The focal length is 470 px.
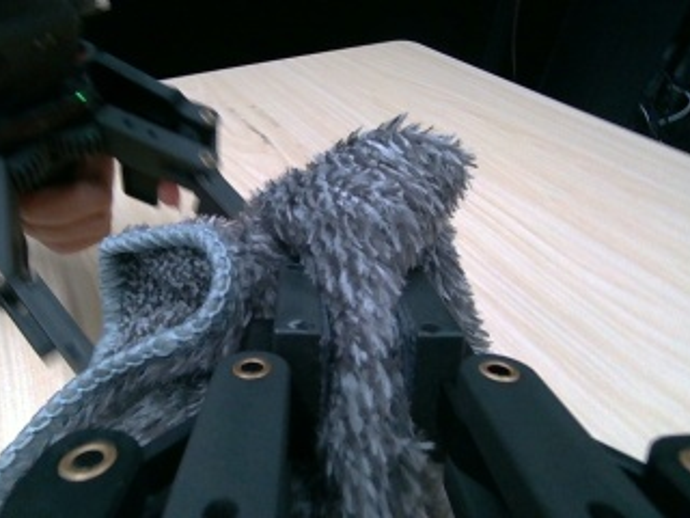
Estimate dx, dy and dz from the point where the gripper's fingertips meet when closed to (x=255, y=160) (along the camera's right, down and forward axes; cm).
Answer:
(-7.7, -9.2, 29.2)

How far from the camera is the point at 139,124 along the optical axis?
0.589 ft

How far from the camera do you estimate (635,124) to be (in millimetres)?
1586

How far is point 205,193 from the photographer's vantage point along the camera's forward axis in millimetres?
178

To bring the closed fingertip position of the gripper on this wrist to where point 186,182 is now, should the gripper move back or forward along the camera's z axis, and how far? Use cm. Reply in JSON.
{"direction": "forward", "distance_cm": 6.7}

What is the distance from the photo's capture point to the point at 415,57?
2.127 feet

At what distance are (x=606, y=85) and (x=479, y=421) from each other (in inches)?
68.50

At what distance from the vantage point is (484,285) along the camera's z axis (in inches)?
12.06

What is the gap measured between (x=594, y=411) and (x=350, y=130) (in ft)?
1.053

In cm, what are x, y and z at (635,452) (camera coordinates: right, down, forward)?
(13.3, 8.9, 22.8)

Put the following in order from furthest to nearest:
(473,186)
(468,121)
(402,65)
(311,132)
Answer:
(402,65) > (468,121) > (311,132) > (473,186)

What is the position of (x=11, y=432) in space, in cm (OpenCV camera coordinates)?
(-15.4, 8.0, 20.2)

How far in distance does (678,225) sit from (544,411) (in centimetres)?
38.9

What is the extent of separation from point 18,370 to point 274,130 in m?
0.308

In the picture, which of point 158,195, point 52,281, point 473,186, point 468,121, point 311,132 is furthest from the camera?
point 468,121

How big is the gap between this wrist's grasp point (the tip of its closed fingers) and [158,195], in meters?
0.115

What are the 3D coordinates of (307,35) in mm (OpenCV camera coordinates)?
(-85, -494, 1029)

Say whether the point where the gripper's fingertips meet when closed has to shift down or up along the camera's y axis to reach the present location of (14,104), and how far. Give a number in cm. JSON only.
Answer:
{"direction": "up", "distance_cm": 6.4}

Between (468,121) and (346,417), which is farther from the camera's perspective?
(468,121)

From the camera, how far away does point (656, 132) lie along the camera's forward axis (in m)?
1.638

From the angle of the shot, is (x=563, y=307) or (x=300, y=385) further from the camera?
(x=563, y=307)

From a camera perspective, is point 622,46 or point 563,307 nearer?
point 563,307

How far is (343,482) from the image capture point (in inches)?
2.73

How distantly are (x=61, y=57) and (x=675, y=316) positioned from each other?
0.350 m

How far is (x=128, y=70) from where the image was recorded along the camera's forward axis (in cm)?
18.9

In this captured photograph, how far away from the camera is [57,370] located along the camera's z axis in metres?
0.228

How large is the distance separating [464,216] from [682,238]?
15.7 centimetres
